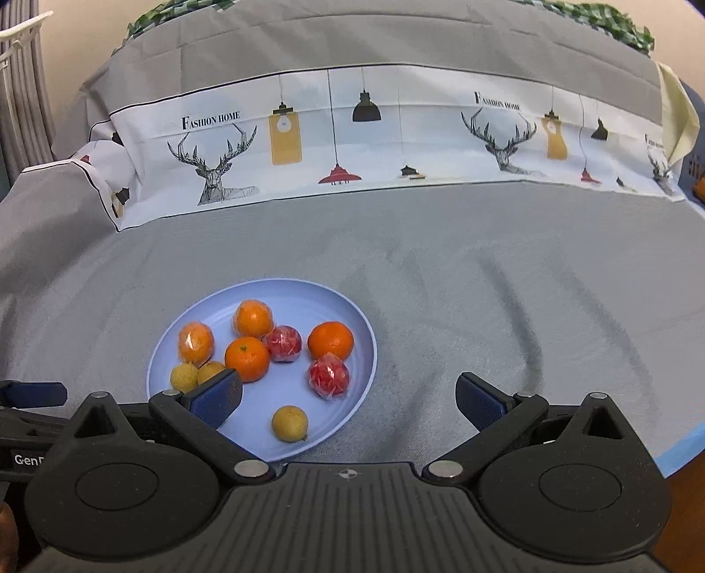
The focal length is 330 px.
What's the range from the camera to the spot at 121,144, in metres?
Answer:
0.540 metres
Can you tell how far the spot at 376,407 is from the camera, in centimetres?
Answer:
24.0 centimetres
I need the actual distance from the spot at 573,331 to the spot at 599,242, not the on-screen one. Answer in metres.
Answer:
0.243 metres
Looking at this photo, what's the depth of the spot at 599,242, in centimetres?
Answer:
41.0 centimetres
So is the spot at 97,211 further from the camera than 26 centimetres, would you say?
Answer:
yes
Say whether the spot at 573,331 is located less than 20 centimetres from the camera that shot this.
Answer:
no
